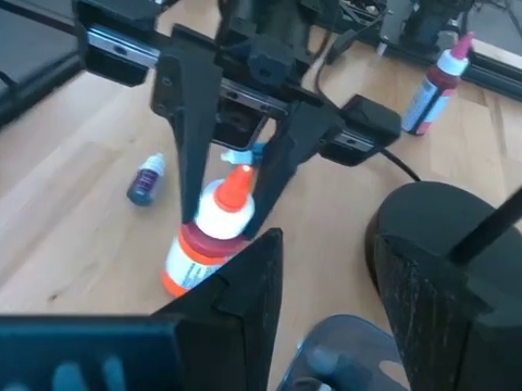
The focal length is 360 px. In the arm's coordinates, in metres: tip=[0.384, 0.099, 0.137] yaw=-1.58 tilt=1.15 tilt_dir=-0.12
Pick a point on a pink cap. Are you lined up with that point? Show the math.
Pink cap: pixel (460, 50)
Where the gripper would land, going straight down: (256, 390)
Gap right in the picture ~ 0.161 m
Gap up in the picture ~ 0.283 m
Picture right, in the arm's axes = (cos(yaw), sin(yaw)) = (cos(-1.58), sin(-1.58)) = (-0.009, -1.000)
Picture up, in the arm's axes = (-sin(yaw), cos(yaw)) = (1.000, -0.009)
Move = gap right * picture right + gap up * picture up = 0.161 * (-0.009, -1.000) + 0.283 * (1.000, -0.009) = (0.282, -0.164) m
Target = tip + move = (0.384, 0.099) + (0.282, -0.164) = (0.666, -0.065) m
Length of the move = sqrt(0.282**2 + (-0.164)**2) = 0.326 m
Lined up (within 0.02 m)? 0.326 >= 0.02, so no
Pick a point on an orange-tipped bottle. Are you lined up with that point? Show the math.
Orange-tipped bottle: pixel (208, 240)
Where the gripper would land, going straight down: (256, 390)
Gap right in the picture ~ -0.040 m
Gap up in the picture ~ 0.045 m
Picture right, in the arm's axes = (cos(yaw), sin(yaw)) = (cos(-1.58), sin(-1.58)) = (-0.009, -1.000)
Picture up, in the arm's axes = (-sin(yaw), cos(yaw)) = (1.000, -0.009)
Move = gap right * picture right + gap up * picture up = -0.040 * (-0.009, -1.000) + 0.045 * (1.000, -0.009) = (0.045, 0.040) m
Target = tip + move = (0.384, 0.099) + (0.045, 0.040) = (0.429, 0.139) m
Length of the move = sqrt(0.045**2 + 0.040**2) = 0.060 m
Lined up (within 0.02 m)? 0.060 >= 0.02, so no
